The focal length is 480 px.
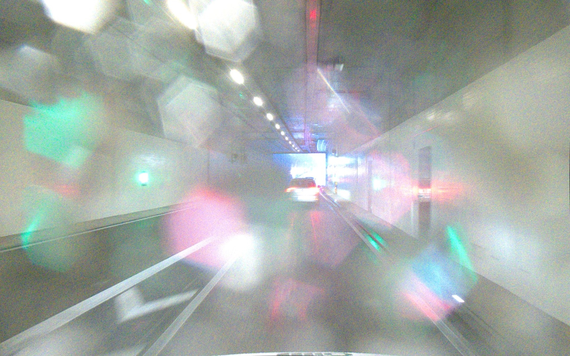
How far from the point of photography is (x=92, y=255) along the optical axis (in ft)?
28.9

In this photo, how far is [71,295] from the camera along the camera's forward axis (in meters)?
5.92

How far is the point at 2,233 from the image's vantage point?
10.9m

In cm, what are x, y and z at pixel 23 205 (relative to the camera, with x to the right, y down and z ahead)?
(-647, 70, 1162)

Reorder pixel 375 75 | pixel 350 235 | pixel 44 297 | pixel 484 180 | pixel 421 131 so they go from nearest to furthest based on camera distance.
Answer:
pixel 44 297 → pixel 484 180 → pixel 421 131 → pixel 350 235 → pixel 375 75

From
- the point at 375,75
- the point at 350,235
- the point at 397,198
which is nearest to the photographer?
the point at 350,235

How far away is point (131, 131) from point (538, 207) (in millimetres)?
15543

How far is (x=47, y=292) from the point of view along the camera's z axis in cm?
607

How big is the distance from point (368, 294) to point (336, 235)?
674 cm

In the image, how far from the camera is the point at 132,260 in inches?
335

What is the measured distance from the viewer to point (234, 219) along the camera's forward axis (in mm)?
17366

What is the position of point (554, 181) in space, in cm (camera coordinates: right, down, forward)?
(298, 7, 541)

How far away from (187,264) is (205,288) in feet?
5.70

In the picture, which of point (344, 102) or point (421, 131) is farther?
point (344, 102)

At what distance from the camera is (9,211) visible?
1117 centimetres

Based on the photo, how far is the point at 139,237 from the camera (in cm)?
1160

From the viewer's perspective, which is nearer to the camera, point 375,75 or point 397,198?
point 397,198

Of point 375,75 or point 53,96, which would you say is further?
point 375,75

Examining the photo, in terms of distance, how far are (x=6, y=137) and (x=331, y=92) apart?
12853 mm

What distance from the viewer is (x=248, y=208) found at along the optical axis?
2322 cm

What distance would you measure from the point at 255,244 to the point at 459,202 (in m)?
4.49

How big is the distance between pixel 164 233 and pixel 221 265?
485 centimetres

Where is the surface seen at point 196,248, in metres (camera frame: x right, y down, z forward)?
(-1.95, 1.46, 9.99)
